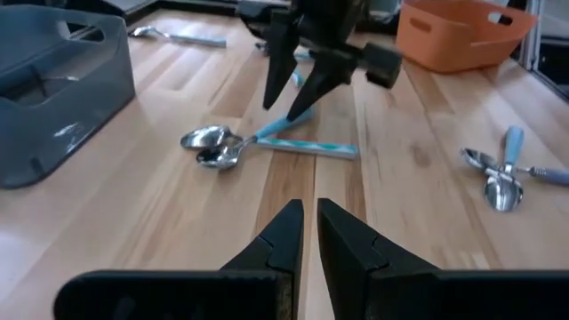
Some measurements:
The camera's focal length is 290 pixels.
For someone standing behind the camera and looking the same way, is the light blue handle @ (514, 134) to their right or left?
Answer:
right
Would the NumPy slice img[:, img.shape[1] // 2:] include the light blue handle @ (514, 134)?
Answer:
yes
